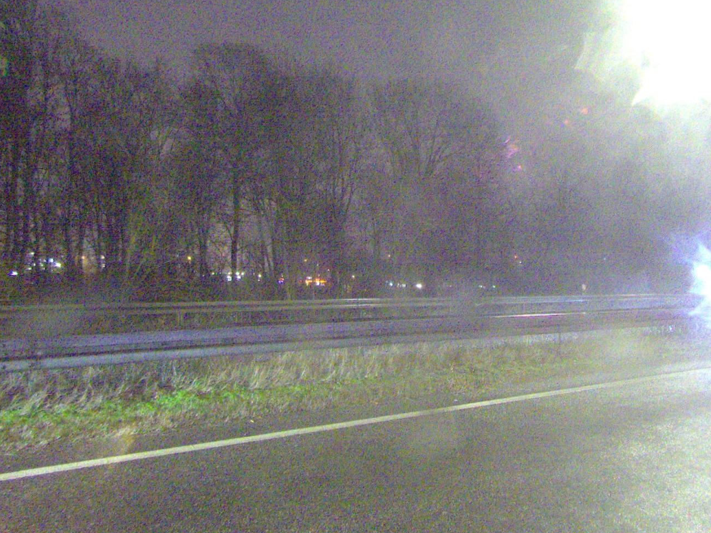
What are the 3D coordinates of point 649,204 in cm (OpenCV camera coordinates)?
(3320, -682, 6152)

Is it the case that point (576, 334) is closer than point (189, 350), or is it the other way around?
point (189, 350)

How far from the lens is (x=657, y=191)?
62.7 metres

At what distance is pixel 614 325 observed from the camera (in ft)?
34.7

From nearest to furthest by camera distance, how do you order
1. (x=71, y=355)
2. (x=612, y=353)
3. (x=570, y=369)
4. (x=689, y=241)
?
(x=71, y=355), (x=570, y=369), (x=612, y=353), (x=689, y=241)

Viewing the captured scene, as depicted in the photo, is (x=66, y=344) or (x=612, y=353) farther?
(x=612, y=353)

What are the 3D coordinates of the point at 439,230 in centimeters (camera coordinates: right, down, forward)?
(395, -164, 2568)

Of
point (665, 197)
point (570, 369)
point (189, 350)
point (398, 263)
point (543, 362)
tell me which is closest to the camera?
point (189, 350)

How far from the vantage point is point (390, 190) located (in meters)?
23.9

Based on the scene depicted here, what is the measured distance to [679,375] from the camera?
24.5 feet

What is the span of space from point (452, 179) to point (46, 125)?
1099 inches

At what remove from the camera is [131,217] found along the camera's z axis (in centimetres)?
2144

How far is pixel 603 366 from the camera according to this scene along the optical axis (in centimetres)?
797

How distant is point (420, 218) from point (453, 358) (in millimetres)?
16051

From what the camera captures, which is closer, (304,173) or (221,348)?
(221,348)

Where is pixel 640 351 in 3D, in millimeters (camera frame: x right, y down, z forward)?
(4957, 1409, 9438)

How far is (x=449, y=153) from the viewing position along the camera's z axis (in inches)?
895

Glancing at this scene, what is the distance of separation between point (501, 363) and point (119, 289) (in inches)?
567

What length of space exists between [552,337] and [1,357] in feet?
26.6

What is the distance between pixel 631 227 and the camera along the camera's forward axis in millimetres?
55603

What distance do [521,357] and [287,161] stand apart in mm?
19061

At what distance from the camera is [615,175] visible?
5201 cm

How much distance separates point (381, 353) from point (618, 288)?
29.5 m
